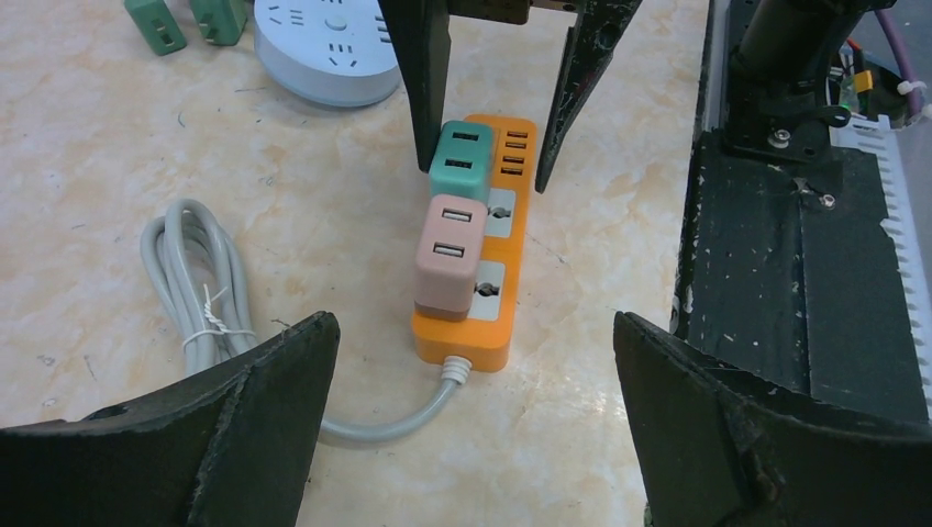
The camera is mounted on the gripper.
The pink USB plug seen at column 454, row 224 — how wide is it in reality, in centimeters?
2.5 cm

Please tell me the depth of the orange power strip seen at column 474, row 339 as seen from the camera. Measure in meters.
0.223 m

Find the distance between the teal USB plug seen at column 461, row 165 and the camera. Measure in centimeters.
22.3 cm

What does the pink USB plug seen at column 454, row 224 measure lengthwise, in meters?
0.056 m

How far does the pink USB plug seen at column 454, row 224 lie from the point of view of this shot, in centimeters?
20.0 cm

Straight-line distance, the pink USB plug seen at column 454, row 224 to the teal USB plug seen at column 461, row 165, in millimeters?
38 mm

